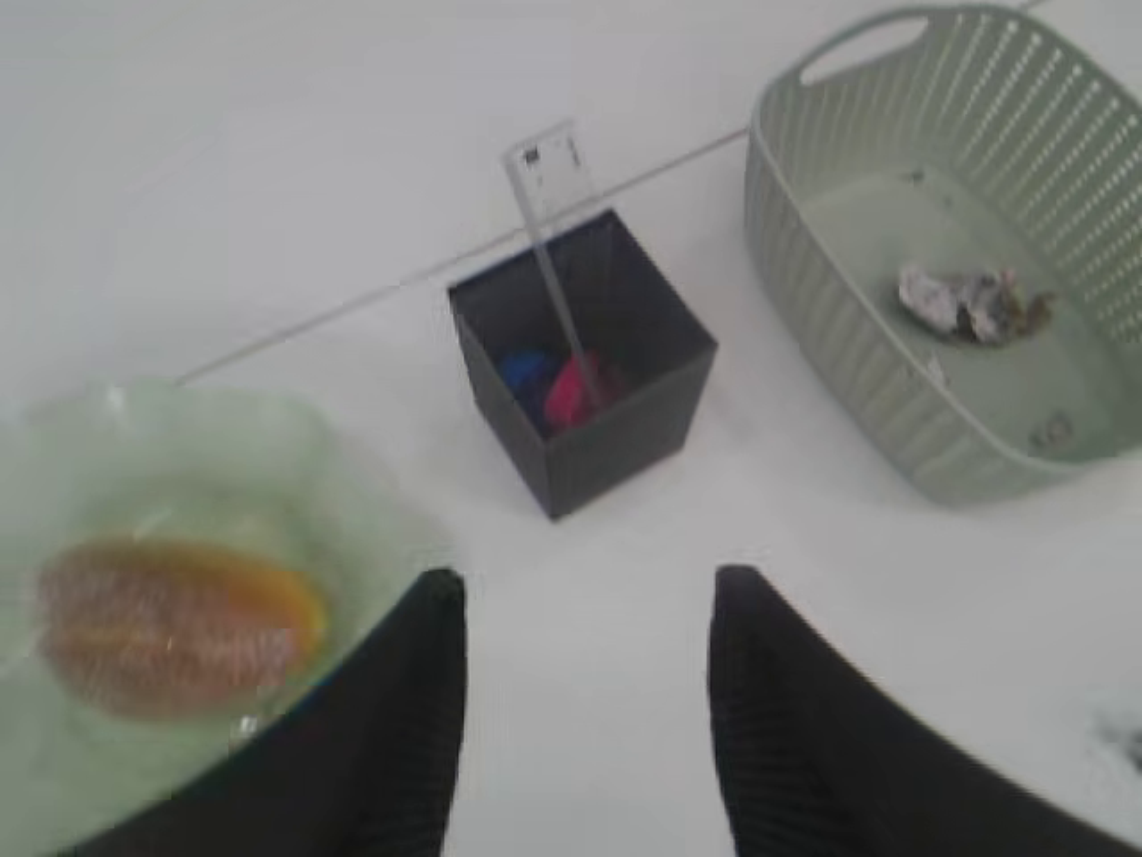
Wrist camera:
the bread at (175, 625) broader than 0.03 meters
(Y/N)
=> Y
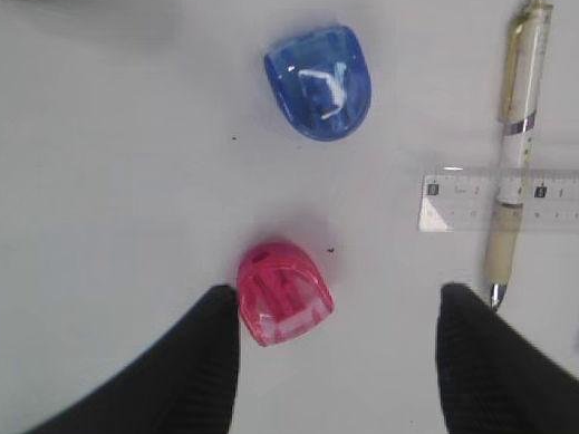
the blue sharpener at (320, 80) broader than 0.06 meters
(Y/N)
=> N
